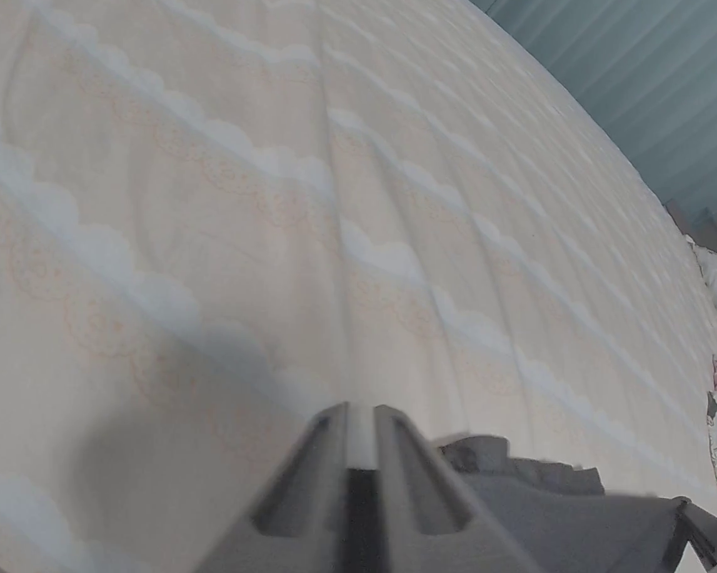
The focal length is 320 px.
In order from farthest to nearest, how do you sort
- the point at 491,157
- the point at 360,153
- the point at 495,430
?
the point at 491,157
the point at 360,153
the point at 495,430

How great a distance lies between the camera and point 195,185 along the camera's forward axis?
11.4 cm

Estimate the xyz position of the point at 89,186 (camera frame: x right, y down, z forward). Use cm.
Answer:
(-9.8, -3.3, 9.3)

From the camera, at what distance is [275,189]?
0.423ft

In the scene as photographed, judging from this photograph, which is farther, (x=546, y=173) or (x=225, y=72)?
(x=546, y=173)

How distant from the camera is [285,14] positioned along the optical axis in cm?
18.8

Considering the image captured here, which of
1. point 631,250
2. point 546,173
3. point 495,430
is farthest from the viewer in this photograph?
point 631,250

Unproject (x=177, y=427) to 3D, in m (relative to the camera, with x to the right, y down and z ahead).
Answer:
(-0.052, 0.042, 0.085)

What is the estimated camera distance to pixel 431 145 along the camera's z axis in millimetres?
207

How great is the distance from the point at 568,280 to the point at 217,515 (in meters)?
0.268

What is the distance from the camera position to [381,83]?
211 mm

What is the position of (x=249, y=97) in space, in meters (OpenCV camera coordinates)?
(-0.055, -0.094, 0.142)

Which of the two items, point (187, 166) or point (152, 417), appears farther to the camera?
point (187, 166)

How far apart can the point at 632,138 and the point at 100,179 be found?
1.733 m

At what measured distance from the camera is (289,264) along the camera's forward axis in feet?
0.392

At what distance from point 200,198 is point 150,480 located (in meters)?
0.096

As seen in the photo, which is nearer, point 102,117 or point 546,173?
point 102,117

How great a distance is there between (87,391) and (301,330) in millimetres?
70

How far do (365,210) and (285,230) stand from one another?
0.043 meters

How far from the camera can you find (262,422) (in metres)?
0.096

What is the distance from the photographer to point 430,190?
7.26 inches

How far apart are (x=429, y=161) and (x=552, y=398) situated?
6.46 inches

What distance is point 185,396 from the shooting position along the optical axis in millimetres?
89
